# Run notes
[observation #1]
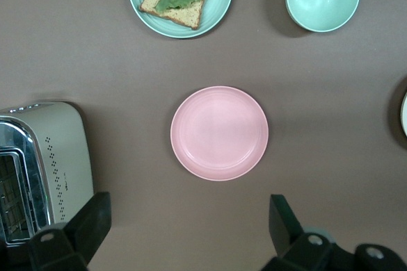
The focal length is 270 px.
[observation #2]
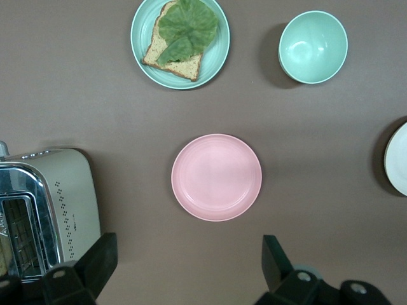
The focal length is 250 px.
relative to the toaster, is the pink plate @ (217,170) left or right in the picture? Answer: right
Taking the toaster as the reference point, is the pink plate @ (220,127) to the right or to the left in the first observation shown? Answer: right
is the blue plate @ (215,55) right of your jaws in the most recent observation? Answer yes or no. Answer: yes
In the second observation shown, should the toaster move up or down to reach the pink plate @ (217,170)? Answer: up
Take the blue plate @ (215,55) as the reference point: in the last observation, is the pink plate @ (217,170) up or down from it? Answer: down
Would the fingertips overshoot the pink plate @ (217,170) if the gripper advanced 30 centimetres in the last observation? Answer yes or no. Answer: no
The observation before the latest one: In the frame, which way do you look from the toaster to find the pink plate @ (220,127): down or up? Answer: up
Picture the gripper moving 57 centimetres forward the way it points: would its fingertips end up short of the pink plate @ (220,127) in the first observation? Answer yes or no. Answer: no
